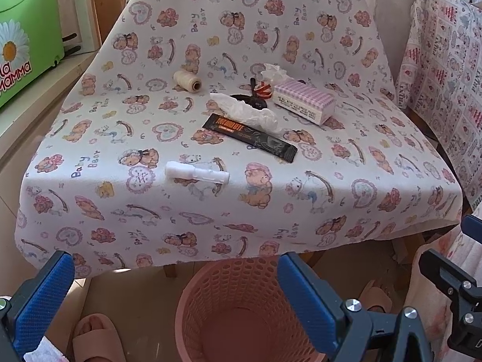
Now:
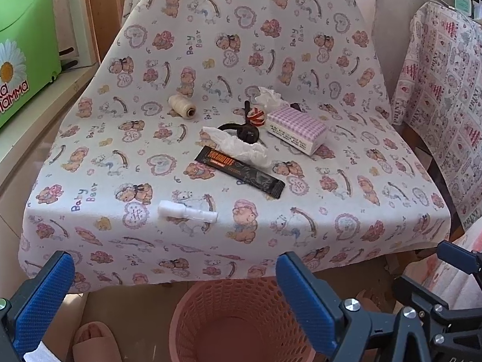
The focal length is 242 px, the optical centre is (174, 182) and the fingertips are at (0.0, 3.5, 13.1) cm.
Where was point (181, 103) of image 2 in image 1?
[186, 77]
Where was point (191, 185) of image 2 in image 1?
[200, 149]
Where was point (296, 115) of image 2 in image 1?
[303, 87]
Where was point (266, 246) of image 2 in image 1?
[282, 212]
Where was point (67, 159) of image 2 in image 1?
[69, 131]
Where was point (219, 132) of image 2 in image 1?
[226, 98]
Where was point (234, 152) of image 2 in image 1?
[243, 117]
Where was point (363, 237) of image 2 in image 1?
[379, 205]
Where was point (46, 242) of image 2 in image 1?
[44, 217]
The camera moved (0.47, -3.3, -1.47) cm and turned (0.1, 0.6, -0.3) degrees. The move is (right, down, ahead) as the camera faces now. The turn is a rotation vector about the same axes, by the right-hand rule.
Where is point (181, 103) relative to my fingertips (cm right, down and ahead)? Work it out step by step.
Same point in image 1: (186, 77)
Lens distortion: too large to triangulate
Depth by eye ≈ 32.3 cm
Right of the camera ≈ 1.0 cm
Down from the camera ≈ -11.0 cm
From the fingertips = (right, down, depth) - fingertips = (1.0, -11.0, 32.3) - (0.0, 3.5, 13.1) = (1.0, -14.5, 19.2) cm
If I closed now, would that point be between the fingertips? no
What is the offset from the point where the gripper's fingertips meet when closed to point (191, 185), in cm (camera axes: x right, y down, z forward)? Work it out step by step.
Same point in image 1: (200, 149)
Lens distortion: small
With the camera's turn undone = (200, 149) rotated by (-0.1, -0.6, 0.3) degrees = (198, 150)
Shift in y = 150 - 185 = -35 px
Pixels from centre = 150 - 182 = -32 px
Depth = (focal length * move down - pixels from centre * move ahead) / shift = (242 * (-3.3) - (-32) * (-1.47)) / (-35) = (-798.6 - 47.04) / (-35) = -845.64 / (-35) = 24.2 cm
Right of the camera = (x - centre x) * depth / focal length = (191 - 174) * 24.2 / 242 = 1.7 cm
Down from the camera = (y - centre y) * depth / focal length = (185 - 182) * 24.2 / 242 = 0.3 cm
From the fingertips = (right, down, depth) - fingertips = (1.7, 0.3, 24.2) - (0.0, 3.5, 13.1) = (1.7, -3.2, 11.1) cm
If I closed now, would that point be between the fingertips? no
